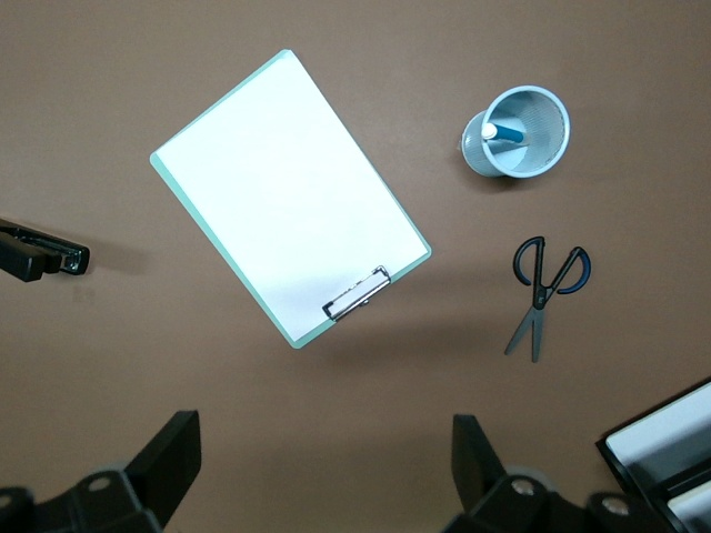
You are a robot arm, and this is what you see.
For alignment with the blue marker @ (x=502, y=134), how much vertical motion in the tool frame does the gripper need? A correction of 6.5 inches up.
Which way is the blue marker @ (x=502, y=134) from the fingertips, left or right, and how far? Should be 6.5 inches right.
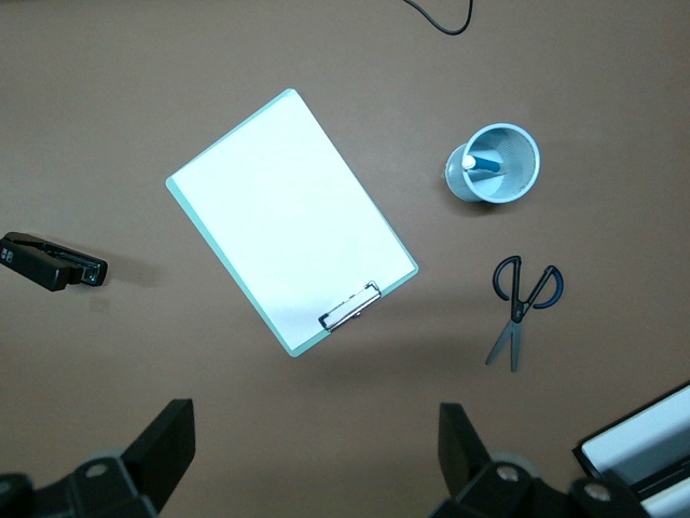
For alignment with the blue marker @ (x=483, y=164), how much vertical motion in the tool frame does the gripper need? A correction of 5.3 inches up.
Which way is the blue marker @ (x=483, y=164) from the fingertips, left or right, and how far? Should be 7.0 inches right.
